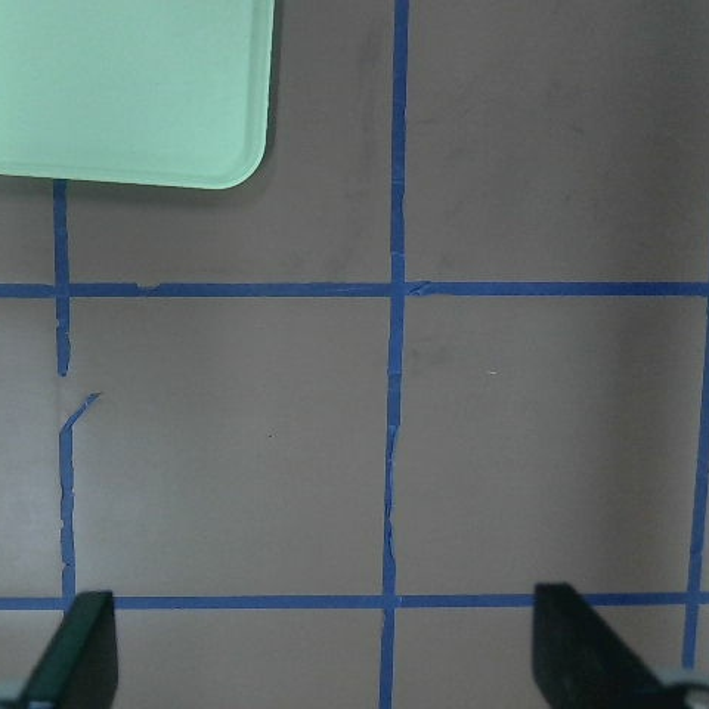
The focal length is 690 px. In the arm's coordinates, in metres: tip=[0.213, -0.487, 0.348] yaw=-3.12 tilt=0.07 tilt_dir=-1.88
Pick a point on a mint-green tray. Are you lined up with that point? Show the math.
Mint-green tray: at (145, 92)
Going straight down, the gripper lands at: (279, 419)
Gap right in the image ≈ -0.088 m
Gap up in the image ≈ 0.230 m
Image right, in the arm's axes = (cos(yaw), sin(yaw)) = (cos(-3.12), sin(-3.12)) = (-1.000, -0.022)
Image up, in the arm's axes = (-sin(yaw), cos(yaw)) = (0.022, -1.000)
Move = gap right × image right + gap up × image up = -0.088 × (-1.000, -0.022) + 0.230 × (0.022, -1.000) = (0.093, -0.228) m
Target = tip + move = (0.213, -0.487) + (0.093, -0.228) = (0.306, -0.715) m
Length of the move = √(0.093² + (-0.228)²) = 0.246 m
Lined up (within 0.02 m)? 0.246 ≥ 0.02, so no
